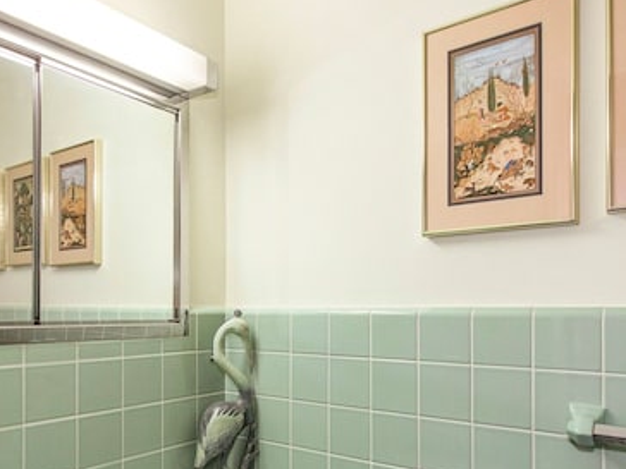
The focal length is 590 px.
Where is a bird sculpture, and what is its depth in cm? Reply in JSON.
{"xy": [227, 449], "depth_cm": 129.6}
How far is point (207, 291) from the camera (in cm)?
141.4
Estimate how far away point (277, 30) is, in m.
1.352
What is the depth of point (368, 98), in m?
1.207
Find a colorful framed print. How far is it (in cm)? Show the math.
Pixel: (503, 119)
Edges: (482, 231), (523, 0)
Size in pixels = √((523 - 482)² + (231 - 0)²) = 235 px
Real size ≈ 41.7 cm
Depth = focal length × real size / size in pixels = 590 × 41.7 / 235 = 104.7 cm
